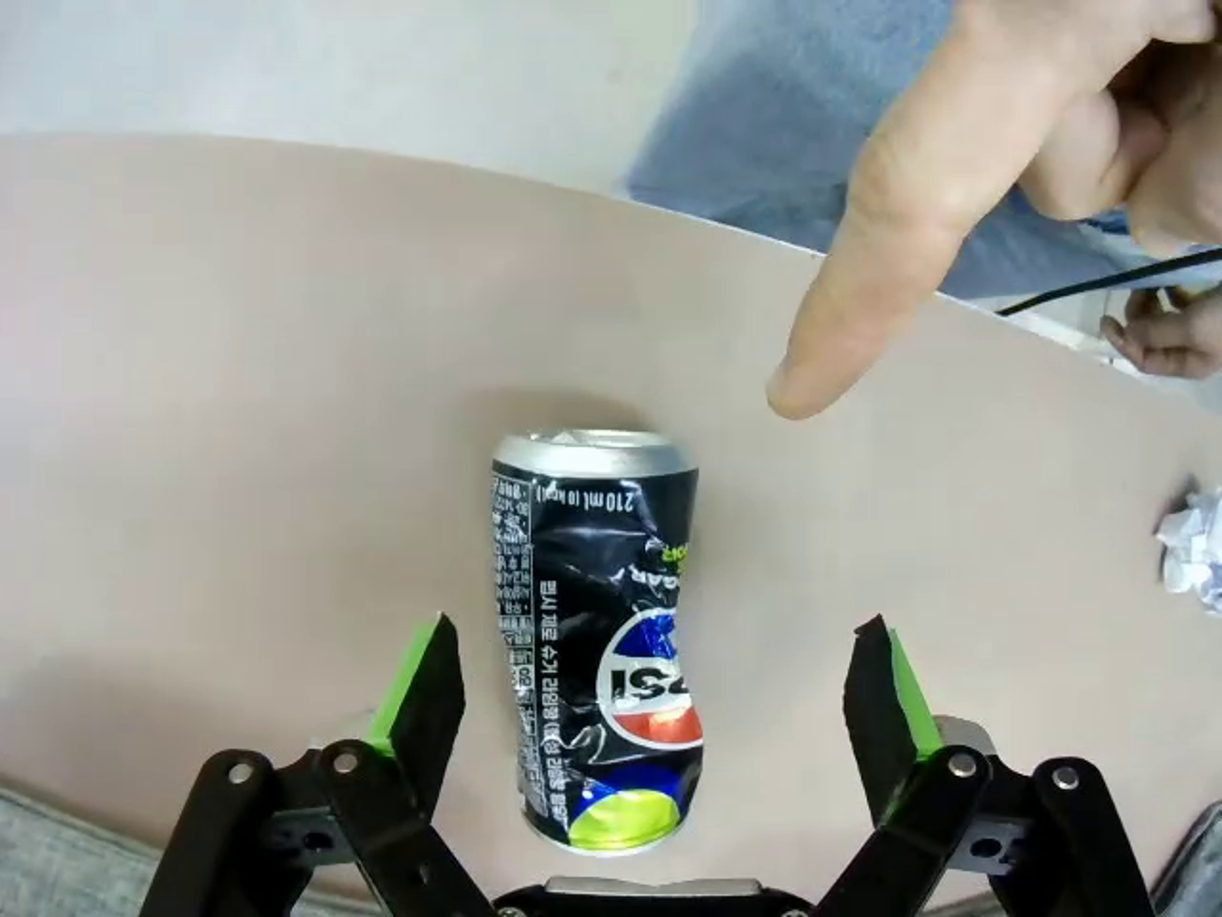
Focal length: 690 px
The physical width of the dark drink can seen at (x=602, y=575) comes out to 4.2 centimeters.
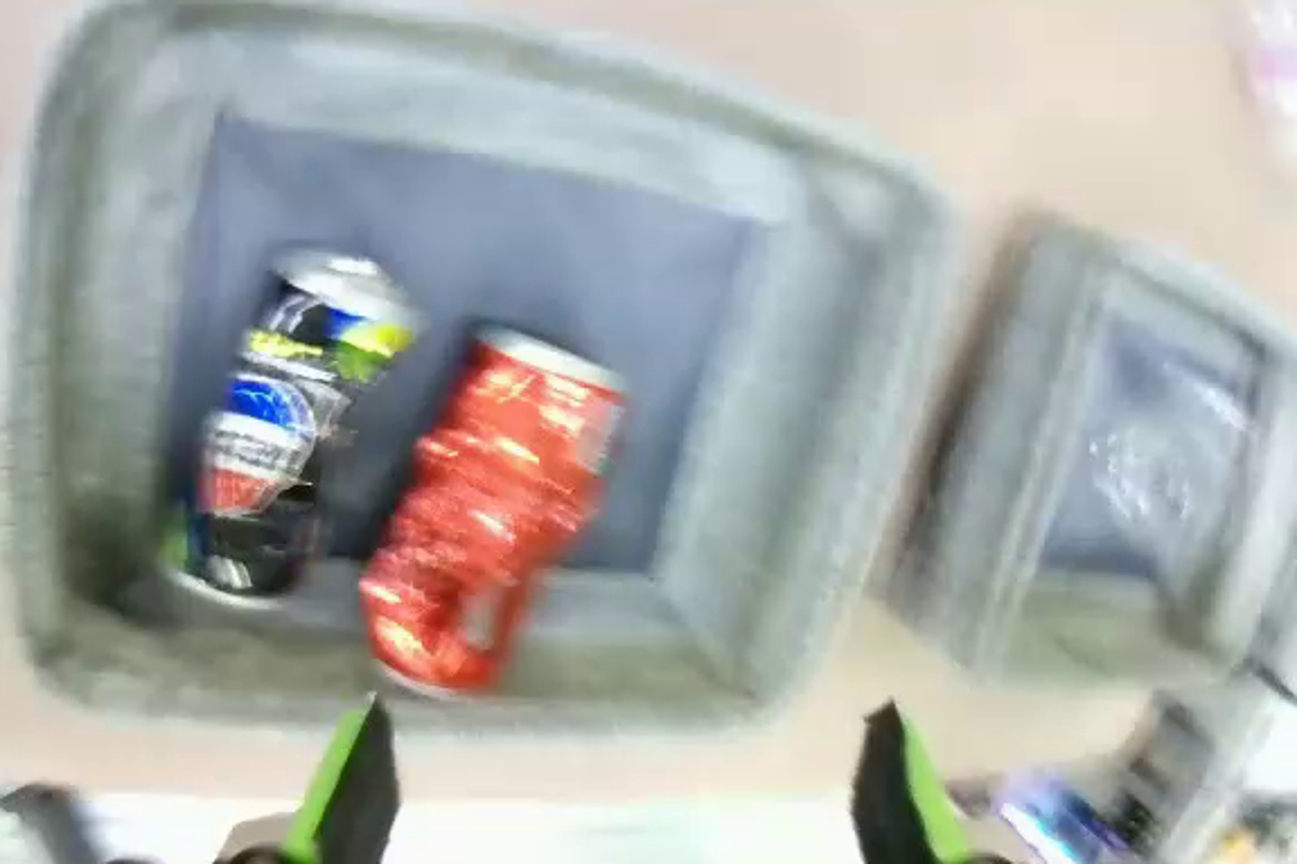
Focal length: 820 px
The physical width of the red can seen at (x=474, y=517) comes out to 5.7 centimeters.
